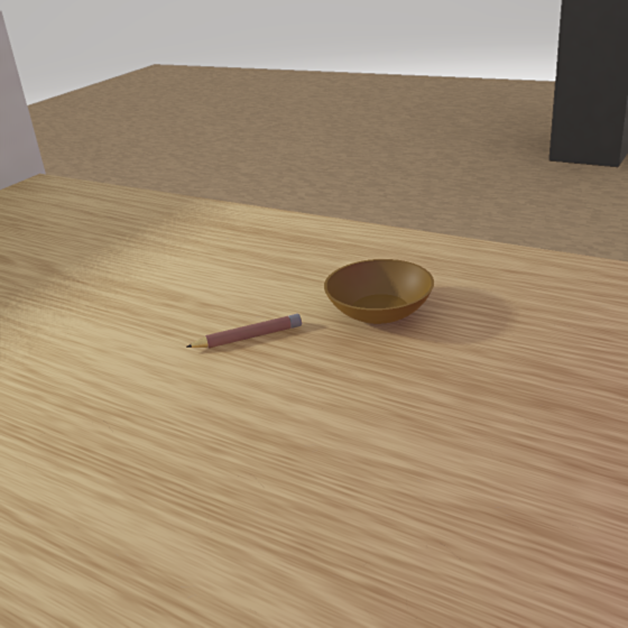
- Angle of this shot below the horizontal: 30 deg
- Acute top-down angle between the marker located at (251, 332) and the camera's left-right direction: 19 deg
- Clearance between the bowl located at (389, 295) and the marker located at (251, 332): 0.035 m
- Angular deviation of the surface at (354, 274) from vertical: 30 deg
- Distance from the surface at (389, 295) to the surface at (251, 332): 0.163 m
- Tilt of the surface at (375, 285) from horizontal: 42 deg
